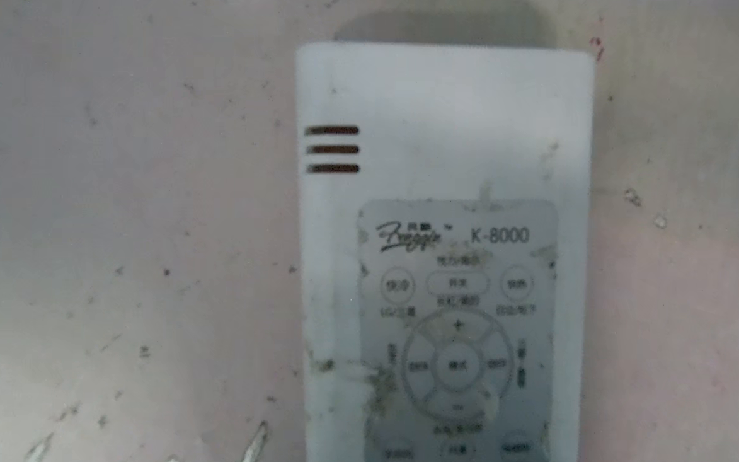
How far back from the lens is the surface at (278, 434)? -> 9.9 centimeters
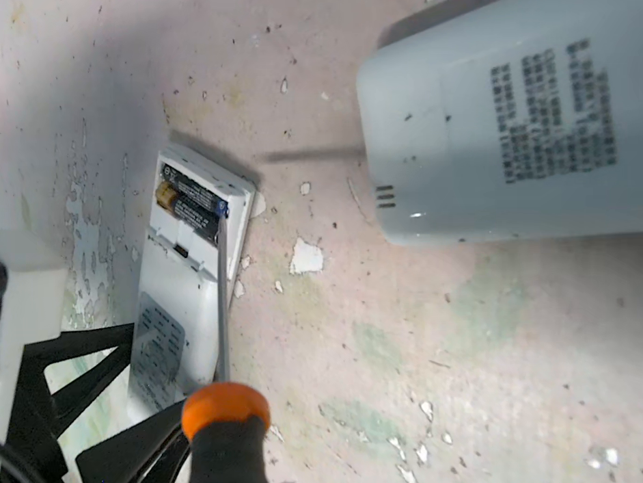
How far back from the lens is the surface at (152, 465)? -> 16.6 centimeters
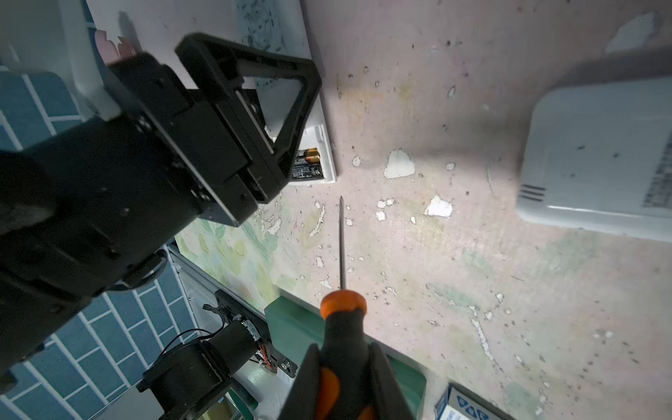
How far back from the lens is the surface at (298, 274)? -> 26.8 centimeters
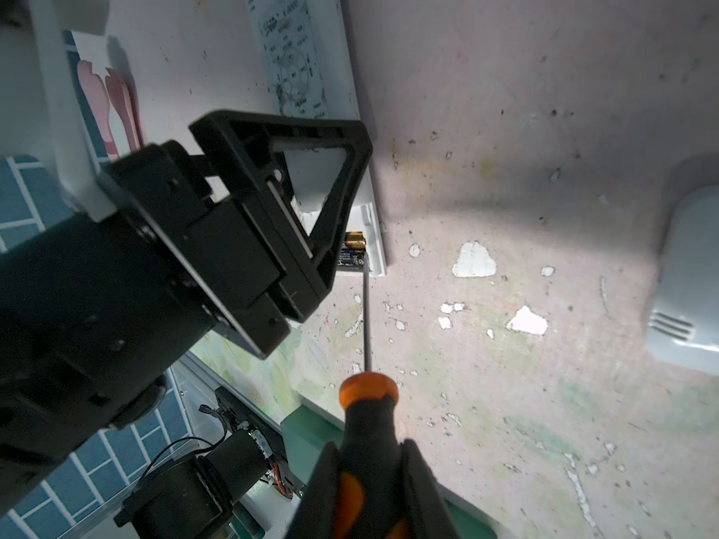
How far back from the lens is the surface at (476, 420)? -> 17.3 centimeters
